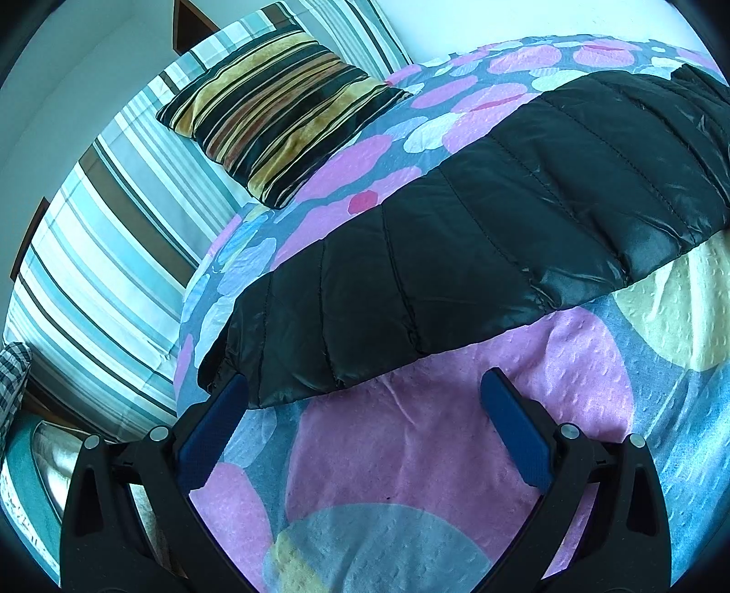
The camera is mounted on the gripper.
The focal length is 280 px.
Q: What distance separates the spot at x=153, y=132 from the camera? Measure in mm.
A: 390 millimeters.
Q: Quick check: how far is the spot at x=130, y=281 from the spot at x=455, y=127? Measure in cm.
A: 66 centimeters.
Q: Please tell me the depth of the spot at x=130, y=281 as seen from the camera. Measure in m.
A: 0.45 meters.
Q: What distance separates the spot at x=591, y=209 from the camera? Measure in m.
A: 0.10 meters.
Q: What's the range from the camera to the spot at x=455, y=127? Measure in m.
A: 0.26 meters.
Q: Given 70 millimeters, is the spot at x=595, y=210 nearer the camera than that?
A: No.
